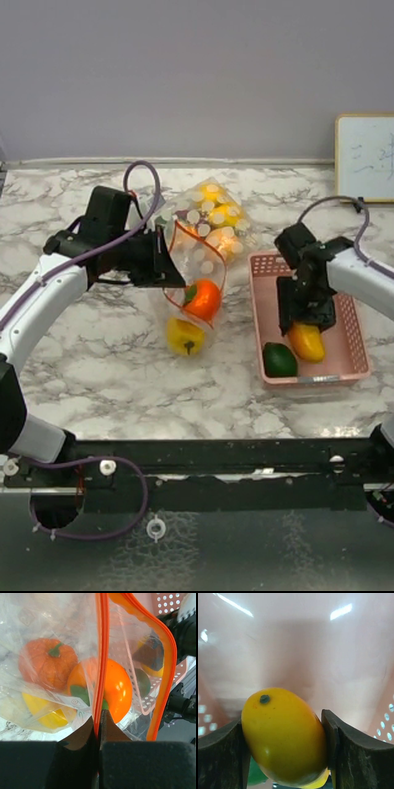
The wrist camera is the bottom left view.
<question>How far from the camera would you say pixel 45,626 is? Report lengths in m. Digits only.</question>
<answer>0.268</answer>
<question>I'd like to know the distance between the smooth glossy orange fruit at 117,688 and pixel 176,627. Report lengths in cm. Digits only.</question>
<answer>17.2</answer>
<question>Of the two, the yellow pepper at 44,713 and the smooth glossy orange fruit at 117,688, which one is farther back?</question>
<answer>yellow pepper</answer>
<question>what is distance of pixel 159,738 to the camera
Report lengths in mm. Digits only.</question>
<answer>597</answer>
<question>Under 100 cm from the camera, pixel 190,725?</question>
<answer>Yes.</answer>
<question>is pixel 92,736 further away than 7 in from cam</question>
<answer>No.</answer>
